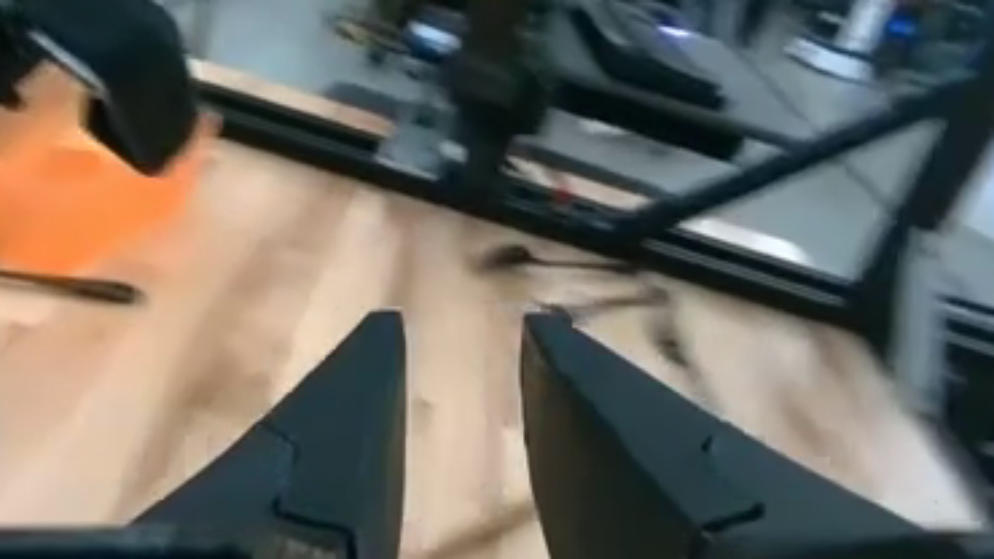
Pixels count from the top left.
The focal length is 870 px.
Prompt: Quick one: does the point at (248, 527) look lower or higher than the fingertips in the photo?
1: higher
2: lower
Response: 2: lower

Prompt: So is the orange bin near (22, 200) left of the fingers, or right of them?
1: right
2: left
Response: 2: left

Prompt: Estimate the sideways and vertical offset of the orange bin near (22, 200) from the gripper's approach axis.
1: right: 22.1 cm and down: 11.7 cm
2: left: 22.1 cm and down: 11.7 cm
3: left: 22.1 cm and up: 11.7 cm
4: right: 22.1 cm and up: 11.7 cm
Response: 2: left: 22.1 cm and down: 11.7 cm

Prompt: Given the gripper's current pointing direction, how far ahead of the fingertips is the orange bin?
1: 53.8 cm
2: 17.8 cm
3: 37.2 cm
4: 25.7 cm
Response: 3: 37.2 cm

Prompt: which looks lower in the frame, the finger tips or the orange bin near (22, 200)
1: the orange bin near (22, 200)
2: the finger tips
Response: 2: the finger tips

